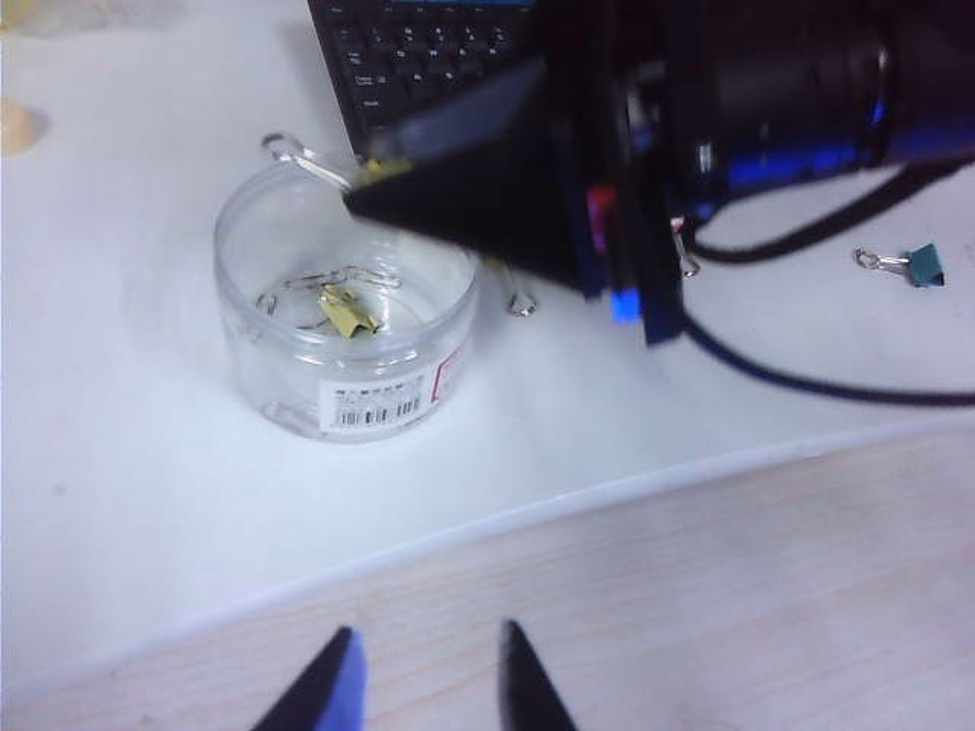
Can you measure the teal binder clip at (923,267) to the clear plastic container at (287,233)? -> Close to 362 mm.
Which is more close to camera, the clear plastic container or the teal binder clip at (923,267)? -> I'd say the clear plastic container.
